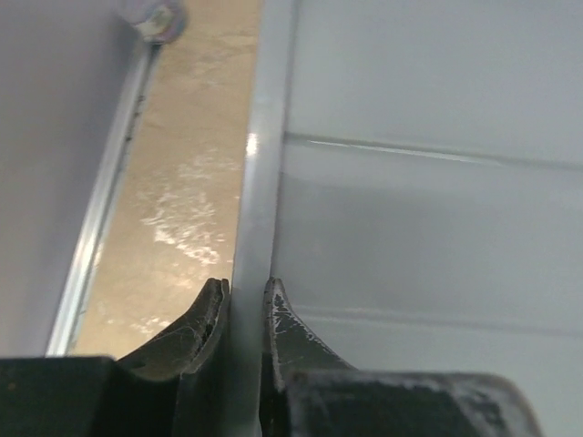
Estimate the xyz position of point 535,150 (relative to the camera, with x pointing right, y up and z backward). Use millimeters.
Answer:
(100, 28, -167)

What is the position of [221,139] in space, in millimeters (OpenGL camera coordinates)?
(-79, 89, -441)

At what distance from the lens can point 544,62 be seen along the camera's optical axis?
172 millimetres

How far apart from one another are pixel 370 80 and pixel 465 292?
0.303 ft

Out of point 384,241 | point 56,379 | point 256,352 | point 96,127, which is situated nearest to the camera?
point 56,379

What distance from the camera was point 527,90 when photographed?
0.169 m

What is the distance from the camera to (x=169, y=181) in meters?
0.428

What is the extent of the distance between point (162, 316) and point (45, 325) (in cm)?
12.3

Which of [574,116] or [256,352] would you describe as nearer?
[256,352]

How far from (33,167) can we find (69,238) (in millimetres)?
110

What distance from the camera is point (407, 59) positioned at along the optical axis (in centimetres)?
16.3

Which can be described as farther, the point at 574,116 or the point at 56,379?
the point at 574,116

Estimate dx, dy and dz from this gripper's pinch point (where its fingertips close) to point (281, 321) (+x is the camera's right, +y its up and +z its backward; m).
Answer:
(0.013, 0.000, 0.049)

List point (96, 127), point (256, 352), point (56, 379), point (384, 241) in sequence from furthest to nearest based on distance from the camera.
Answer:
1. point (96, 127)
2. point (384, 241)
3. point (256, 352)
4. point (56, 379)

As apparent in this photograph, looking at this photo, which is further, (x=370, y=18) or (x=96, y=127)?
(x=96, y=127)

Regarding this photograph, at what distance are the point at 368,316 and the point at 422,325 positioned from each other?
22 millimetres

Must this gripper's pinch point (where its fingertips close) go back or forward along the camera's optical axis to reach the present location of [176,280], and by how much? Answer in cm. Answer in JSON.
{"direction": "forward", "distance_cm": 26.9}

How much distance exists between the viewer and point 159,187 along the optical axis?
426mm

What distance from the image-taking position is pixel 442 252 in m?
0.158

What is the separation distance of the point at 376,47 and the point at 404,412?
15.8 cm

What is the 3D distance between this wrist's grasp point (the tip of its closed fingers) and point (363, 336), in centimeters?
4.7

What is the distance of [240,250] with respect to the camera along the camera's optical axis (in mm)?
137

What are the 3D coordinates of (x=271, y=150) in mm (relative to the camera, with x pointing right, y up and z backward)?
(-8, 25, -145)

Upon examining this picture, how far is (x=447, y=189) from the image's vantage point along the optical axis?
0.526 ft

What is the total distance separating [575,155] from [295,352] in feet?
0.517

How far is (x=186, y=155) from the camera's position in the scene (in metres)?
0.434

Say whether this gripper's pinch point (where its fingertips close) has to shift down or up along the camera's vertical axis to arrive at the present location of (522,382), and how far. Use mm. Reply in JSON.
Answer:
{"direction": "down", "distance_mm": 39}
